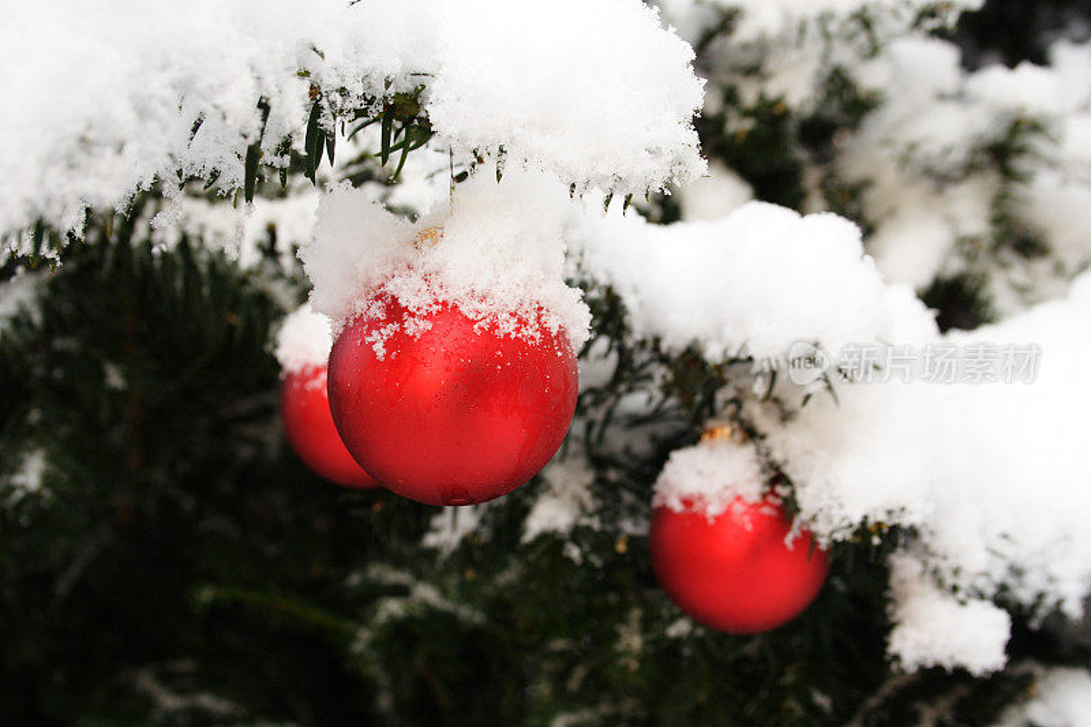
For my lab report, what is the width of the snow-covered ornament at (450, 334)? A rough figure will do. My estimate is 7 cm.
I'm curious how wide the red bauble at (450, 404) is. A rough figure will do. About 6 cm.
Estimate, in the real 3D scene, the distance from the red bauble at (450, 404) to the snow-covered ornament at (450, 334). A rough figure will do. 2 cm or so.
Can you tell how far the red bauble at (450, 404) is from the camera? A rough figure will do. Maybe 25 cm.
